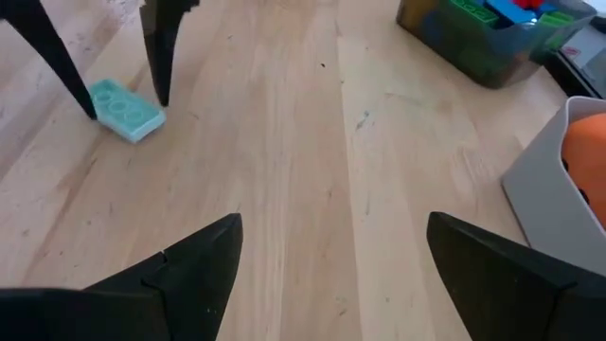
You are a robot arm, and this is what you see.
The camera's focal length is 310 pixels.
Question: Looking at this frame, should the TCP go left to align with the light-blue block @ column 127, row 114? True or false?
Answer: true

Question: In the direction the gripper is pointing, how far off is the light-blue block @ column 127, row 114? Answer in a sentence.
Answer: Measured along the approach axis, the fingertips are short of the light-blue block @ column 127, row 114 by 134 mm.

